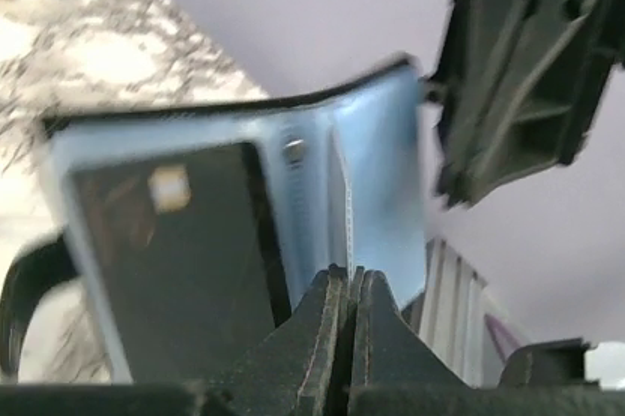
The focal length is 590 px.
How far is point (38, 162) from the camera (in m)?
0.360
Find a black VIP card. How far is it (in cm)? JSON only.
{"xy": [181, 224], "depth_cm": 17.4}
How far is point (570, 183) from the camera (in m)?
0.652
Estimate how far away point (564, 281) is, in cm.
71.6
